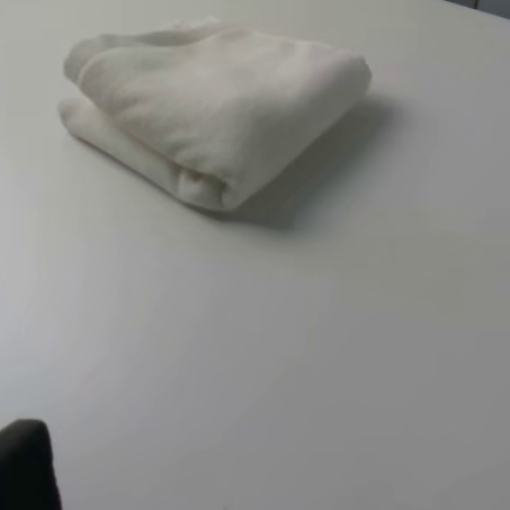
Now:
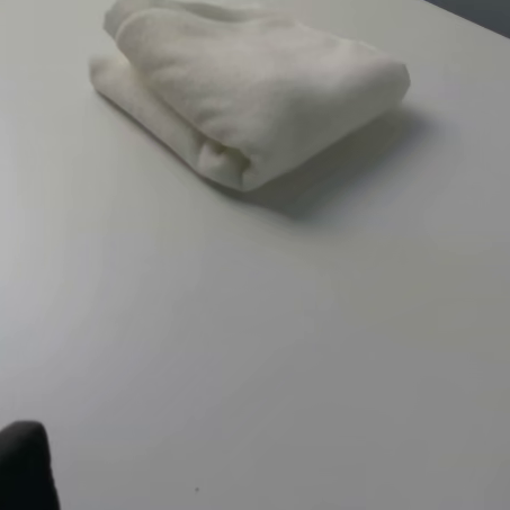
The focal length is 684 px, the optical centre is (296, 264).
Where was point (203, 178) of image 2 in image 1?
[185, 204]
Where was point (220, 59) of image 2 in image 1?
[181, 88]
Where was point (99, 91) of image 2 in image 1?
[73, 134]
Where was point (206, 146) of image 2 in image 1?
[183, 175]
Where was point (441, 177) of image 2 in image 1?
[414, 163]
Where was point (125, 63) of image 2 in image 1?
[92, 105]
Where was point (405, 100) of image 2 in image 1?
[371, 91]
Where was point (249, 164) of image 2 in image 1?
[226, 187]
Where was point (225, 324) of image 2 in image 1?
[228, 347]
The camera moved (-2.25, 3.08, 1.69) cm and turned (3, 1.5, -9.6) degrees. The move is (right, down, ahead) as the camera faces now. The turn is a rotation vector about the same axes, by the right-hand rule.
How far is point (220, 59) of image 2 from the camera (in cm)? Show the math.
Match in image 1: (181, 88)
Lens distortion: small
Without the rotation = (181, 88) rotated by (-3, -1.5, 9.6) degrees = (192, 107)
Shift in y = 107 - 59 = 48 px
Pixels from centre = 107 - 264 = -157 px
Depth = (focal length · move down - pixels from centre · move ahead) / shift = (684 · 3.08 - (-157) · 1.69) / 48 = (2106.72 - (-265.33)) / 48 = 2372.05 / 48 = 49.4 cm
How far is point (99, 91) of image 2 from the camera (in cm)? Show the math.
Match in image 1: (73, 134)
Lens distortion: small
Without the rotation = (73, 134) rotated by (-3, -1.5, 9.6) degrees = (77, 133)
Shift in y = 133 - 91 = 42 px
Pixels from centre = 133 - 264 = -131 px
Depth = (focal length · move down - pixels from centre · move ahead) / shift = (684 · 3.08 - (-131) · 1.69) / 42 = (2106.72 - (-221.39)) / 42 = 2328.11 / 42 = 55.4 cm
